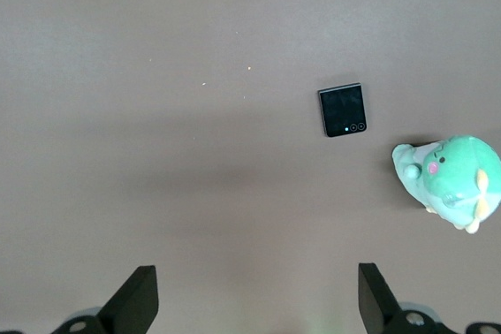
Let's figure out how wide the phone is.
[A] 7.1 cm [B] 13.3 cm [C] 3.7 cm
A

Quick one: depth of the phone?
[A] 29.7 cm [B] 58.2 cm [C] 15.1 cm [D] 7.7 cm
B

